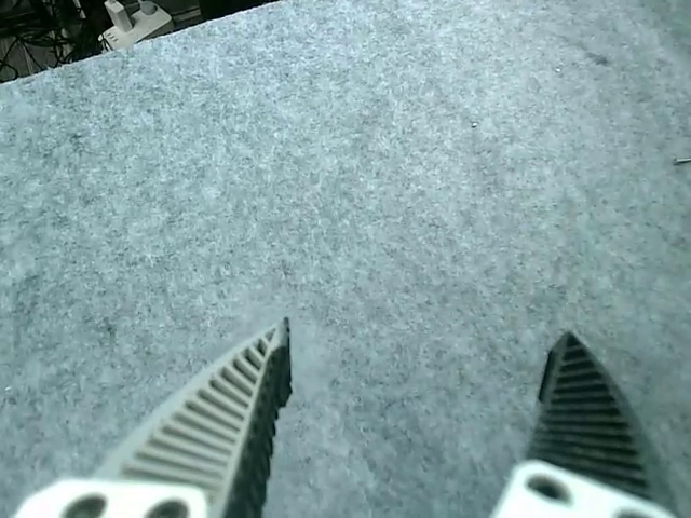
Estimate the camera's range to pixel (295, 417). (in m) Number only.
0.192
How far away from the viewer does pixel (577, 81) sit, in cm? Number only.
25.2
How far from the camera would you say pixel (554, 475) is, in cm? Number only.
7.4
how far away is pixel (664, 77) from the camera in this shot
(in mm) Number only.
255
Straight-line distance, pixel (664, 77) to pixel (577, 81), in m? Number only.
0.048
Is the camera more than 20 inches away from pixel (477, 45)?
no
